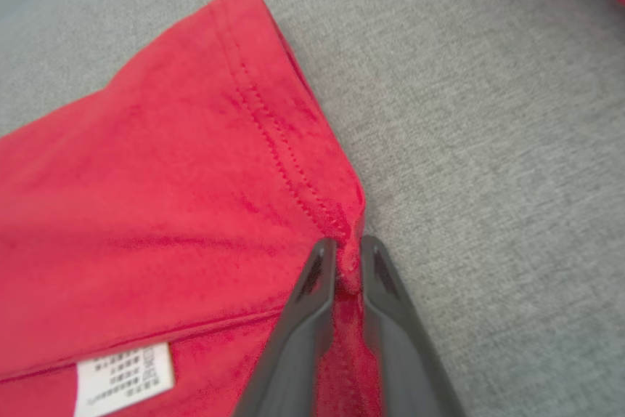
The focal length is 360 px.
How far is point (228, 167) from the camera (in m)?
0.109
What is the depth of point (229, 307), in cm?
9.6
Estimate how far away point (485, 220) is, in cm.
9.3
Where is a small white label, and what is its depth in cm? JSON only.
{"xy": [123, 377], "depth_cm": 9.8}
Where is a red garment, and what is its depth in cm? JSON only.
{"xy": [114, 233], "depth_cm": 11.0}
